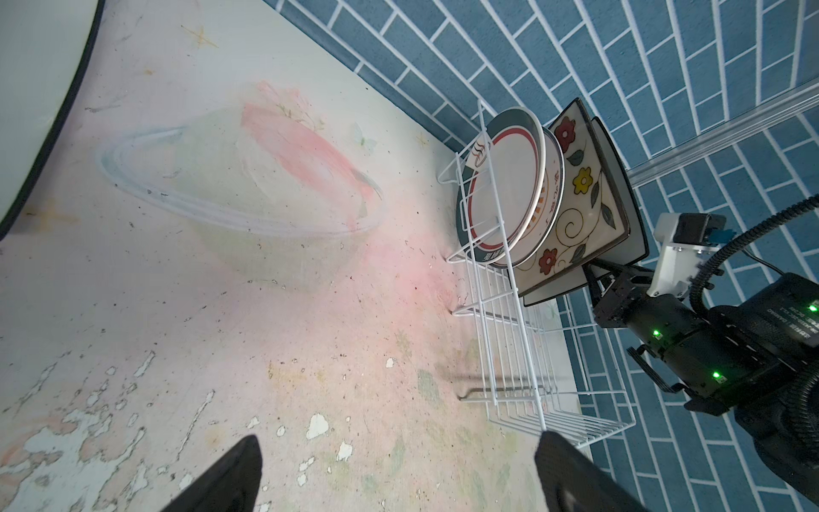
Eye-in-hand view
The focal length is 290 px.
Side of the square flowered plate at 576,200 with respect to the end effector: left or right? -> Right.
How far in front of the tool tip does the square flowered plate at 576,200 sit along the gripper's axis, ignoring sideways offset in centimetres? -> Roughly 32.3 centimetres ahead of the tips.
